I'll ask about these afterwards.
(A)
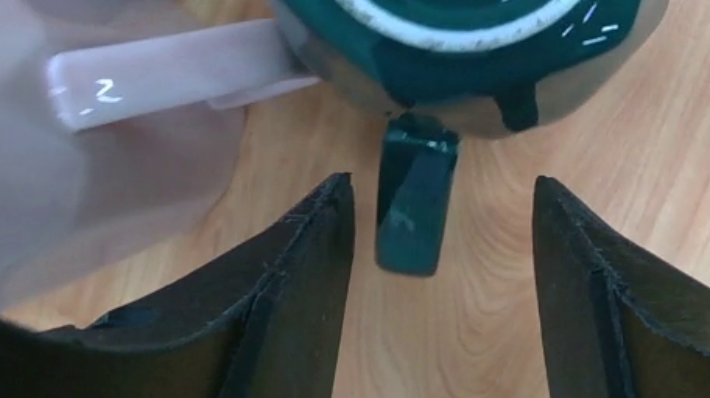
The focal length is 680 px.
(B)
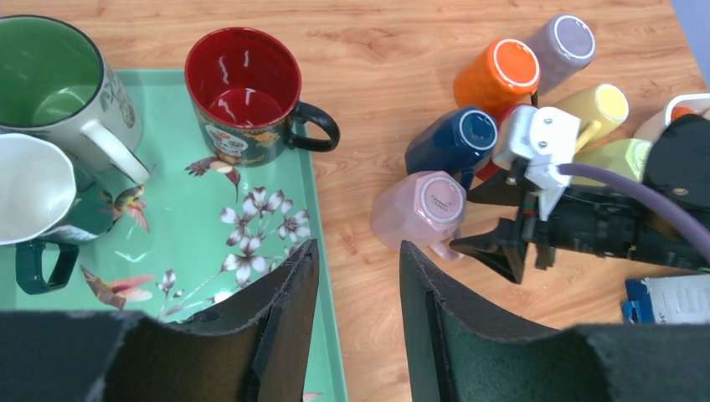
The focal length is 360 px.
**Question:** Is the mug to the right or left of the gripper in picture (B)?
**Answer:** Left.

